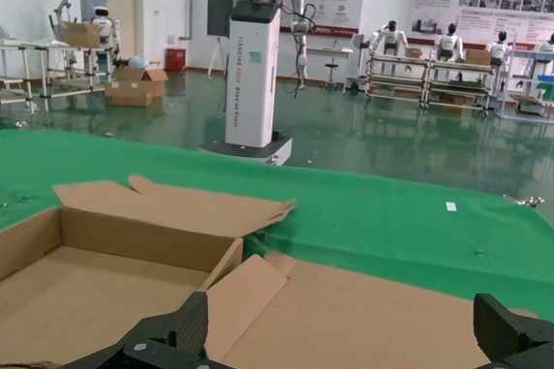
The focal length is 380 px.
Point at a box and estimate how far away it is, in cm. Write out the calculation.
Location: (78, 35)
Edge pixels: (80, 47), (81, 23)
Apparent span = √((81 − 80)² + (47 − 23)²) = 24 px
Actual span ≈ 30.2 cm
Depth = focal length × actual span / apparent span = 380 × 30.2 / 24 = 478.2 cm
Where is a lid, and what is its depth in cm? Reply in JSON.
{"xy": [216, 214], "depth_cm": 56.8}
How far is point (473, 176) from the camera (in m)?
3.260
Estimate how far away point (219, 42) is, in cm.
692.5
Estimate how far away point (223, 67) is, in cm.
707.7
